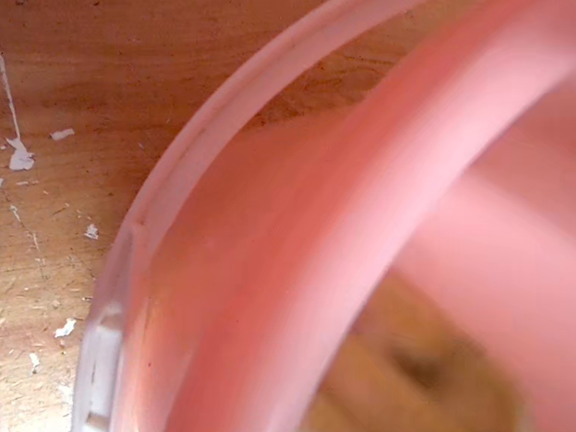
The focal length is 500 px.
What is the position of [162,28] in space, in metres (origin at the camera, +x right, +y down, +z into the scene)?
(-0.060, -0.081, 0.234)

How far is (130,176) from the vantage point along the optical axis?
0.230 metres

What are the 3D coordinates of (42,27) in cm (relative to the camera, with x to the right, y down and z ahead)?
(-10.5, -7.5, 20.5)

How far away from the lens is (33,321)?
0.209 metres

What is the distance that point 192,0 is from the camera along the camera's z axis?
0.241 m

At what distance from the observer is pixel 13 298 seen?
204mm

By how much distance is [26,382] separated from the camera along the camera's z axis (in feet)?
0.683

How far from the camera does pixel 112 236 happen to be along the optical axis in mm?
227

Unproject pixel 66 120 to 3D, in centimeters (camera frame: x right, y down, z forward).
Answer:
(-9.9, -4.0, 21.3)

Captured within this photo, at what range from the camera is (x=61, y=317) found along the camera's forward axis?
0.707 feet

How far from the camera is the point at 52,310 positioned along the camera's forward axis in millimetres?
213

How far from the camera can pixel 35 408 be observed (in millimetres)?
211
